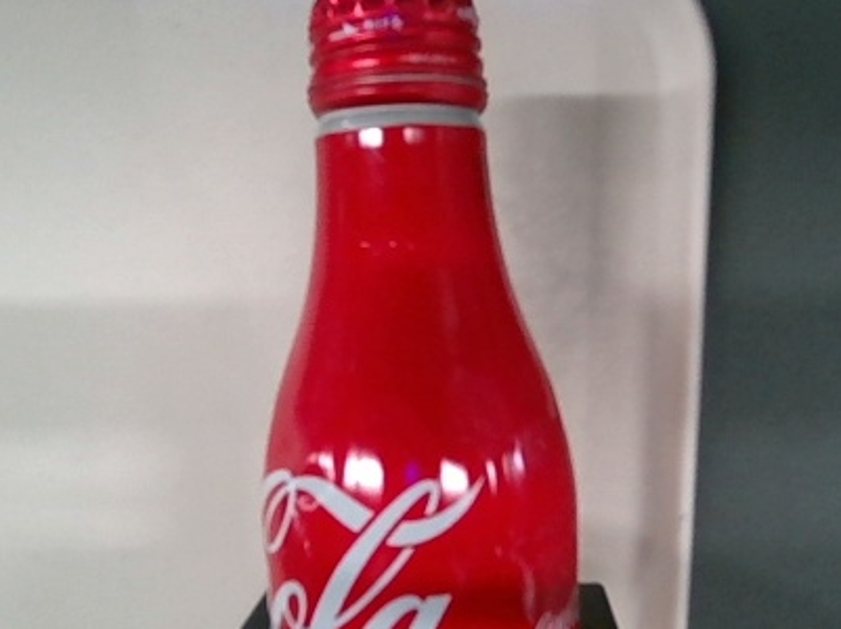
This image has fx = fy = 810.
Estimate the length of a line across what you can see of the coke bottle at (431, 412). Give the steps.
Real size ≈ 4.2 cm
Endpoints: (273, 415), (556, 410)
Apparent size = √((556 − 273)² + (415 − 410)²) = 283 px
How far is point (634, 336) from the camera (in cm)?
19.5
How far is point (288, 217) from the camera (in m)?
0.194
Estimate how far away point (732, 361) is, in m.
0.196
